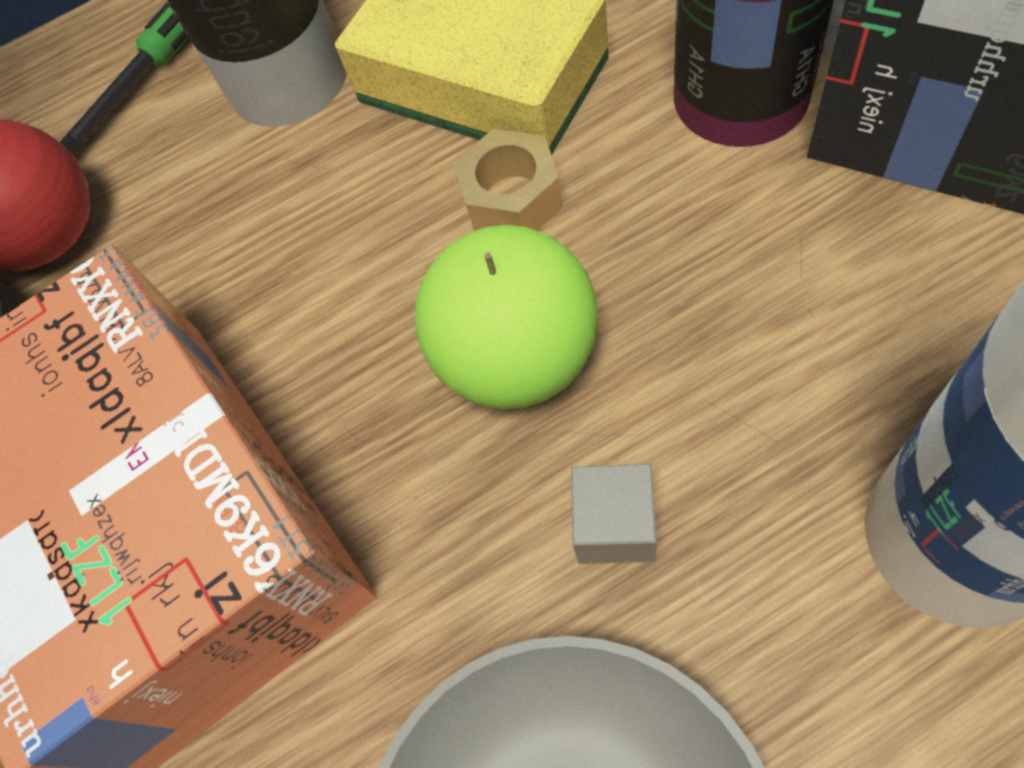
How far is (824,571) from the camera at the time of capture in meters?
0.285

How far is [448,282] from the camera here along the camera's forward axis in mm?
286

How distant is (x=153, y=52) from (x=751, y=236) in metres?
0.297

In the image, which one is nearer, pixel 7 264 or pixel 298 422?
pixel 298 422

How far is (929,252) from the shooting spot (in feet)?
1.078

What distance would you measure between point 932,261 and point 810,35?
0.095 metres

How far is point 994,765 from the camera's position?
25.5 centimetres

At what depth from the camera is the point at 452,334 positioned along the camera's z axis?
0.927 ft

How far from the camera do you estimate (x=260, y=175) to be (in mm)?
393

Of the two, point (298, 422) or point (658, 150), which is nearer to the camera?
point (298, 422)

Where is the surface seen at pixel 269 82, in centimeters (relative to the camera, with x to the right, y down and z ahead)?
(-10.6, -13.2, 38.0)

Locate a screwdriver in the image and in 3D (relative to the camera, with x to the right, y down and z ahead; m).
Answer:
(150,52), at (-0.175, -0.160, 0.419)

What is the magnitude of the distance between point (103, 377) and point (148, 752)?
120 mm

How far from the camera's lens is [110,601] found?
24.6cm

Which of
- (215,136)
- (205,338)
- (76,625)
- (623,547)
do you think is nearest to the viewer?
(76,625)

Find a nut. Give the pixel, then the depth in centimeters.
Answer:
(504, 163), 36.4 centimeters

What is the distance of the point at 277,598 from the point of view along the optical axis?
25.1 cm

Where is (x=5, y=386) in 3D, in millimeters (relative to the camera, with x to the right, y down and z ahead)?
(-166, 1, 283)

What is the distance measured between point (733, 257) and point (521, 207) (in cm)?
8.5
